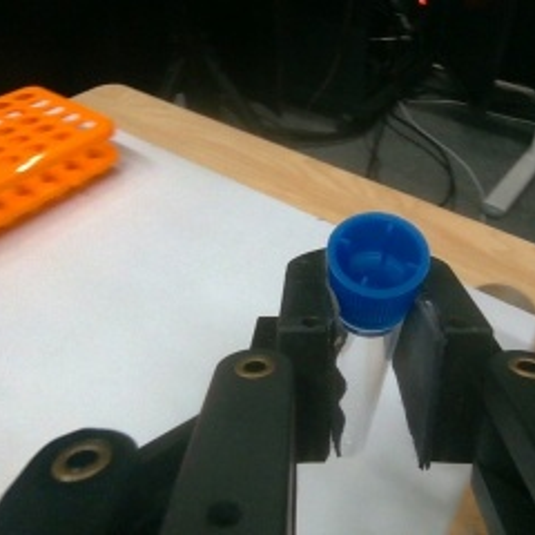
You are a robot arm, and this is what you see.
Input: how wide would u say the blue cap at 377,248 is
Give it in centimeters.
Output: about 1.7 cm
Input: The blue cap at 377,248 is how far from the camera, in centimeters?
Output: about 9.0 cm
